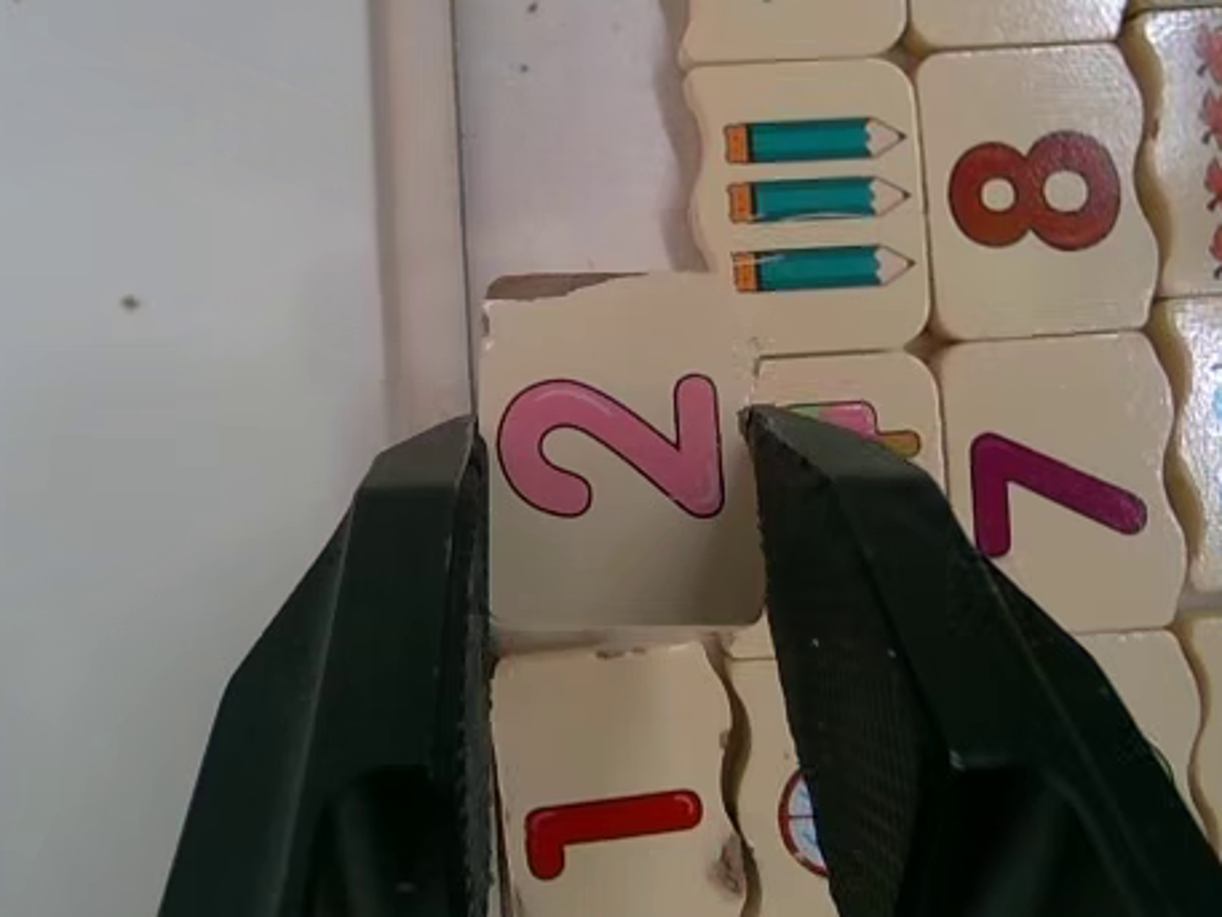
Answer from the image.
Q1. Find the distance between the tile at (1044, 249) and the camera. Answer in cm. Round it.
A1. Around 13 cm.

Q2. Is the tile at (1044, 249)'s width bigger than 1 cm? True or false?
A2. True.

